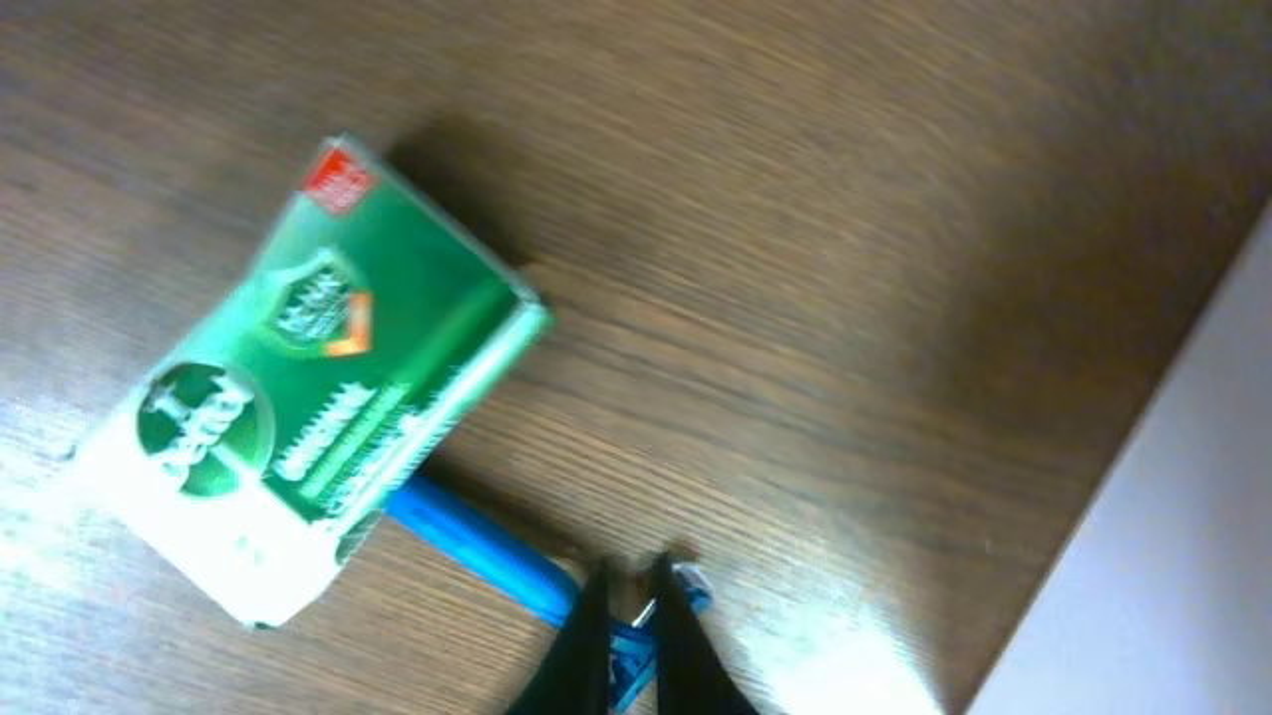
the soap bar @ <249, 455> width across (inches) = 1.9
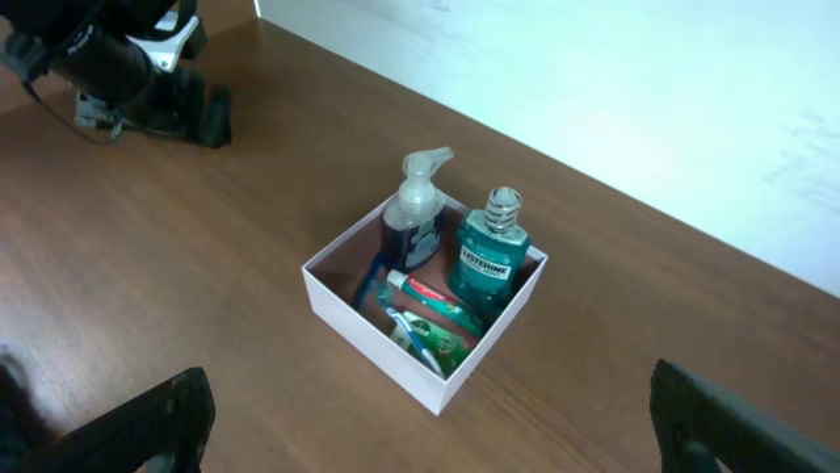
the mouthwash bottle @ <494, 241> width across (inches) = 2.9
